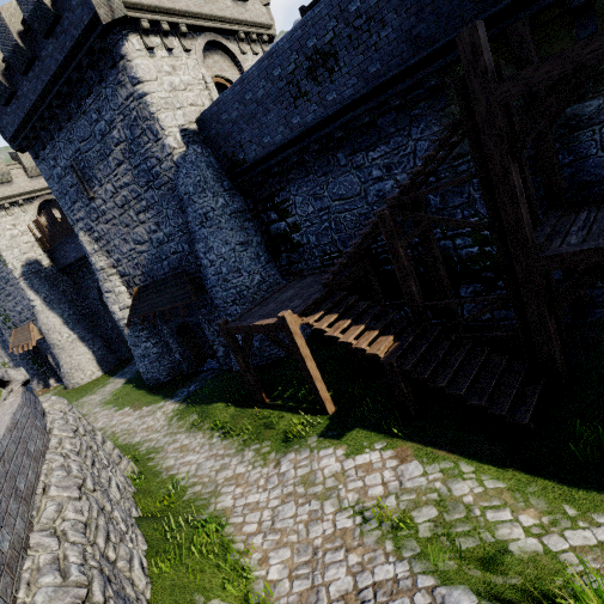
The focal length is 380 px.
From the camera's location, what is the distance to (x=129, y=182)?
16.5 m

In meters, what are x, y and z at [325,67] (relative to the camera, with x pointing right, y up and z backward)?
(0.63, 6.66, -11.37)

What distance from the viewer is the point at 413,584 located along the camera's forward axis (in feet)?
17.4

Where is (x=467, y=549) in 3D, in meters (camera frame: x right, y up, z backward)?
(2.48, -3.76, -5.79)

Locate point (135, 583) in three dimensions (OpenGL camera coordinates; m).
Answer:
(-2.57, -4.34, -5.52)

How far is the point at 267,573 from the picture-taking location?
665cm

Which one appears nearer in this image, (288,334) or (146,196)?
(288,334)

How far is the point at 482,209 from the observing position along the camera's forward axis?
11.1 m

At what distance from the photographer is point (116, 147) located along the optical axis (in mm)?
15994

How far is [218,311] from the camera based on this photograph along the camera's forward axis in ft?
57.3

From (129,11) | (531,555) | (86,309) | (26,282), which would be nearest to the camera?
(531,555)

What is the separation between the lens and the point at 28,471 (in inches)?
225

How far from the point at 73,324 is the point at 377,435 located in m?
27.2

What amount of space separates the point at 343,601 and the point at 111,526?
12.7ft

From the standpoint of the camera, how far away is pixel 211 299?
56.9 ft

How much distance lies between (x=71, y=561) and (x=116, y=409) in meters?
17.3

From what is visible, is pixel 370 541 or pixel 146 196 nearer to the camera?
pixel 370 541

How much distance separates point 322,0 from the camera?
34.9 ft

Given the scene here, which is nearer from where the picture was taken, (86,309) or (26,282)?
(26,282)

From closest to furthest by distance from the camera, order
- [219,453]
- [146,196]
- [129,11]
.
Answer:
1. [219,453]
2. [129,11]
3. [146,196]

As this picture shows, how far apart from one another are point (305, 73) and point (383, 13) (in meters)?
2.68

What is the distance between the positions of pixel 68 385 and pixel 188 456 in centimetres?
2177

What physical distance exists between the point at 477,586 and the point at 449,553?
53cm
